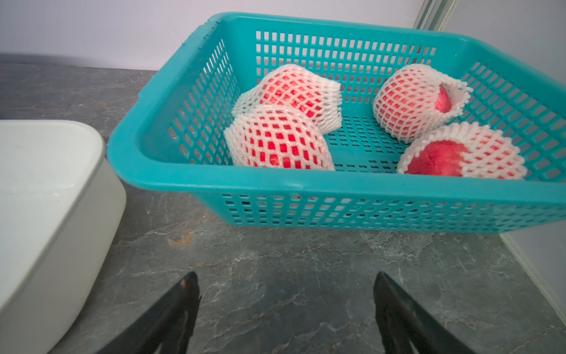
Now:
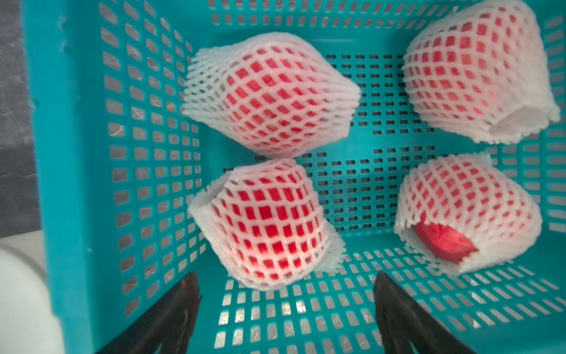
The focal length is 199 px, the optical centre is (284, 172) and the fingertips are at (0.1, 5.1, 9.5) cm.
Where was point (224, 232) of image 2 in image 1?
[244, 138]
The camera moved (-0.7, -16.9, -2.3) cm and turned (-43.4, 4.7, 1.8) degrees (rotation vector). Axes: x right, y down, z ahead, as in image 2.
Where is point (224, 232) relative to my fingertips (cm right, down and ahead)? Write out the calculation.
Same point in image 1: (244, 138)
Lens distortion: small
With the camera's turn undone = (244, 138) rotated by (43.4, -4.7, -1.8) degrees = (188, -95)
Shift in y = -95 − 232 = -327 px
Pixels from centre = -95 − 172 = -267 px
Depth = (focal length × move down − pixels from centre × move ahead) / shift = (199 × (-16.9) − (-267) × (-2.3)) / (-327) = (-3363.1 − 614.1) / (-327) = -3977.2 / (-327) = 12.2 cm
Right of the camera ≈ -3.6 cm
Down from the camera ≈ 3.5 cm
Offset = (right, down, depth) − fingertips = (-3.6, 3.5, 12.2) − (0.1, 5.1, 9.5) = (-3.7, -1.6, 2.7) cm
Between the fingers? no
